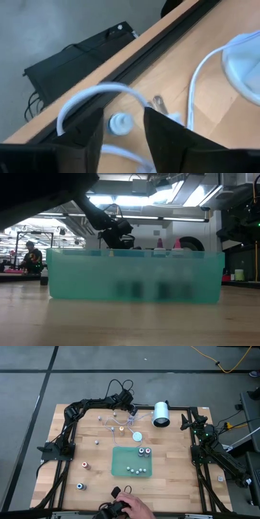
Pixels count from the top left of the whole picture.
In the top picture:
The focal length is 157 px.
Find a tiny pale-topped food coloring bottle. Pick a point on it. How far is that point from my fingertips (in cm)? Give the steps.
Where the fingertips would meet: at (121, 115), depth ≈ 11.0 cm
Tiny pale-topped food coloring bottle: at (120, 123), depth ≈ 15.3 cm
Ahead = object depth - fingertip depth = 15.3 - 11.0 = 4.3 cm
Right of the fingertips ≈ 0.3 cm
Down from the fingertips ≈ 1.5 cm
Distance = √(ahead² + right² + down²) = √(4.3² + 0.3² + 1.5²) = 4.6 cm
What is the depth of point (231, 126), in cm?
17.7
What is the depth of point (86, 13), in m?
1.224
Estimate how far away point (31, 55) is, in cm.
103.1
